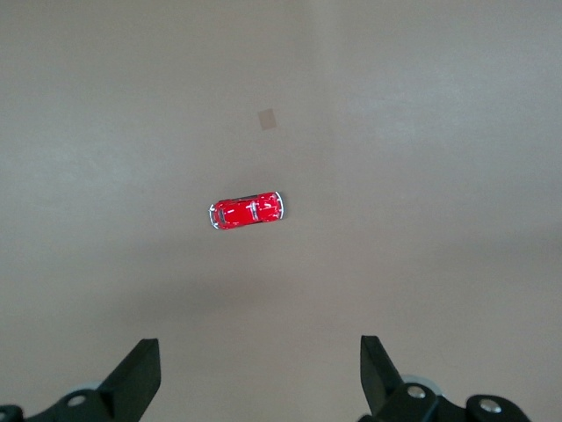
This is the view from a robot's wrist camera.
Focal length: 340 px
**Question:** the toy car, width
**Answer:** 4.1cm

**Question:** Sanity check: how long is the toy car really?
**Answer:** 11.9cm

**Question:** what depth is the toy car at
**Answer:** 52.0cm

